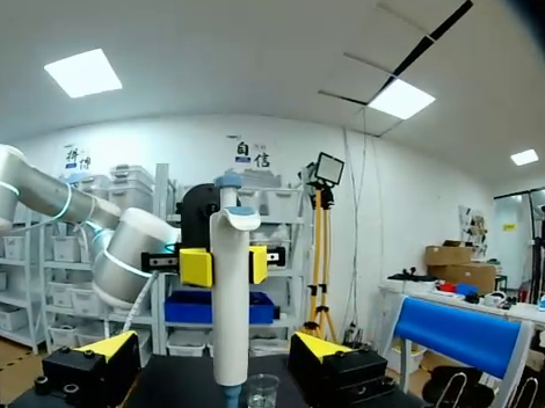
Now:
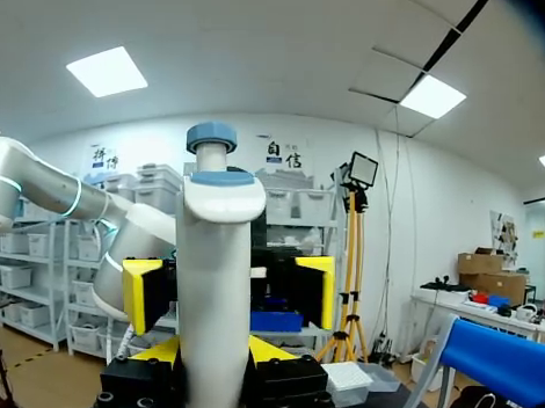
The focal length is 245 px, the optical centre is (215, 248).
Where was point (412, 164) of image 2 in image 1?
[379, 162]
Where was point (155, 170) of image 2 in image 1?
[128, 171]
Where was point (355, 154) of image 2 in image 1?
[321, 155]
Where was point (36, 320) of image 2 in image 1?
[14, 324]
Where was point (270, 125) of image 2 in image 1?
[239, 126]
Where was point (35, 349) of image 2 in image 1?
[15, 353]
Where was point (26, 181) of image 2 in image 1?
[23, 186]
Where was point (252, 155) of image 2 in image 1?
[221, 155]
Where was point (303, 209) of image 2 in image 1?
[270, 206]
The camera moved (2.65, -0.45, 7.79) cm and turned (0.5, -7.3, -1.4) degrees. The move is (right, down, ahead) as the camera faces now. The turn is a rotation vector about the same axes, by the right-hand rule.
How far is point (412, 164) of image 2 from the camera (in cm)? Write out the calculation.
Same point in image 1: (379, 162)
Lens distortion: too large to triangulate
Depth by eye ≈ 211.6 cm
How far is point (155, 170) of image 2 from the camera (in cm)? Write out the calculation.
Same point in image 1: (128, 171)
Lens distortion: too large to triangulate
Depth by eye ≈ 188.5 cm
